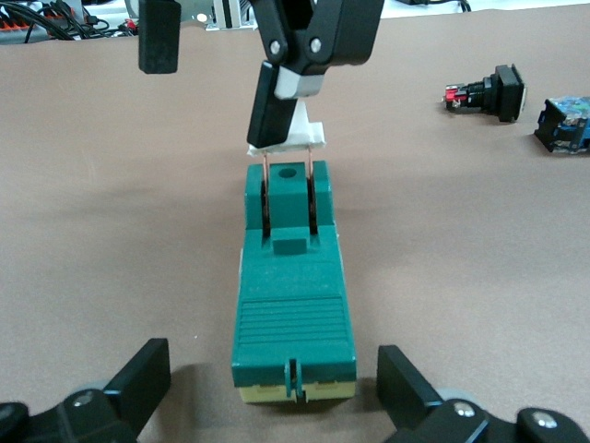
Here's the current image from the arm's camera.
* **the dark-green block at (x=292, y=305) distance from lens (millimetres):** 137
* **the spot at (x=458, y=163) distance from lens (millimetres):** 264
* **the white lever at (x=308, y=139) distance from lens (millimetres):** 195
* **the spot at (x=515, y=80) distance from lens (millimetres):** 294
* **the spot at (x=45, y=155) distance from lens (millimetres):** 303
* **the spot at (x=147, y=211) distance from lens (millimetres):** 237
